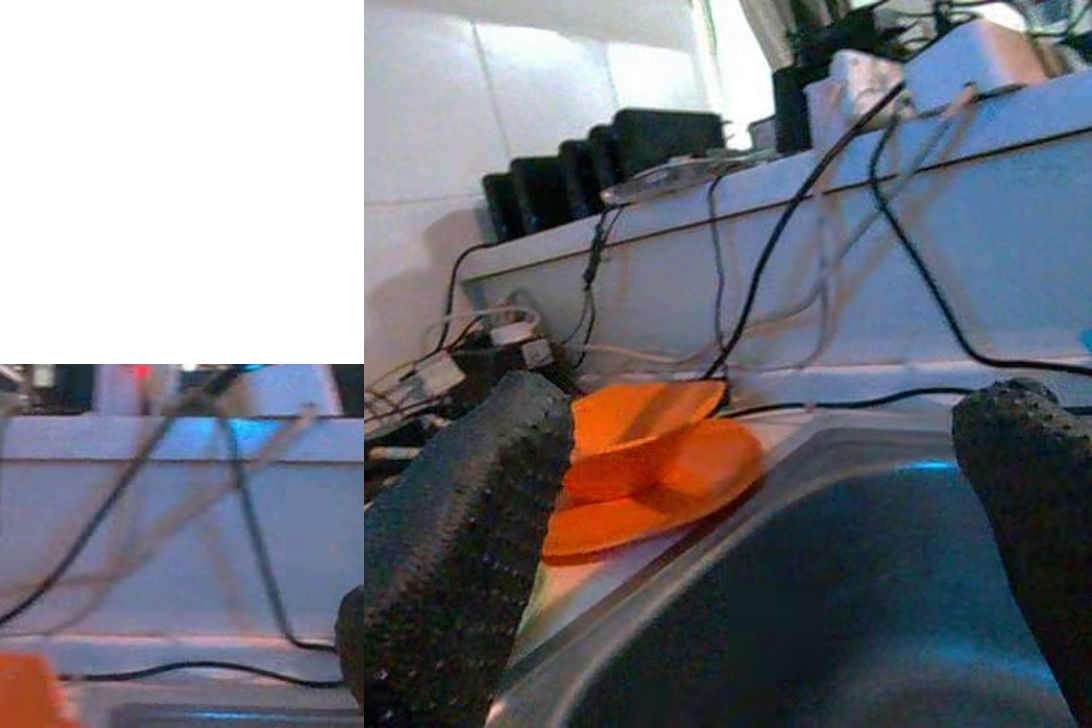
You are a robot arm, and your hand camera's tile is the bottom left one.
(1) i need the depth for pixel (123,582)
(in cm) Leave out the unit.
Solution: 54.6
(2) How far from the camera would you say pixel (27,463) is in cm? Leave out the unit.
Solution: 51.7
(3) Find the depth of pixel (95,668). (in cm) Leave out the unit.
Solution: 54.8
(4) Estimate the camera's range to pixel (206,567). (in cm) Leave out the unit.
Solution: 54.8
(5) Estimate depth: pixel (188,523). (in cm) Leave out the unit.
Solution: 53.8
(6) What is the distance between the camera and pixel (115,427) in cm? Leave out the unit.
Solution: 50.4
